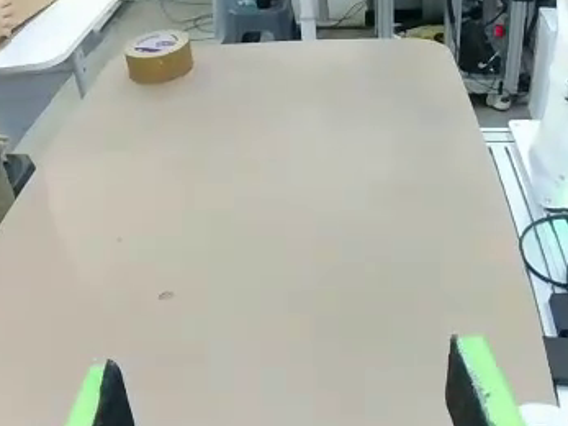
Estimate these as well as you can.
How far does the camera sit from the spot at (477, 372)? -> Somewhere near 11.5 cm.
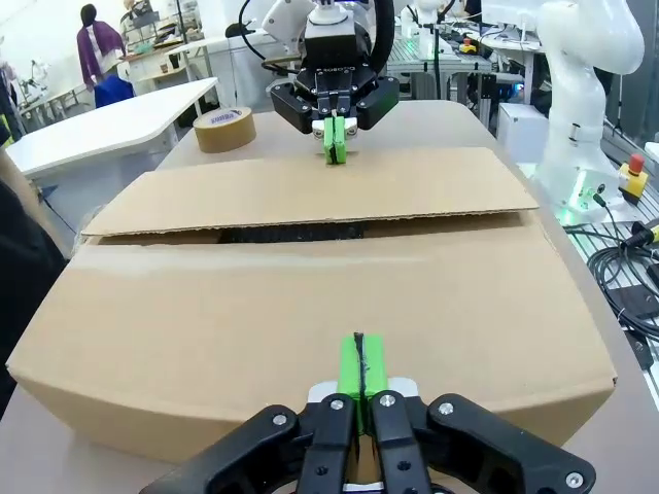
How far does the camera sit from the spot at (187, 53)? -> Somewhere near 291.5 cm.
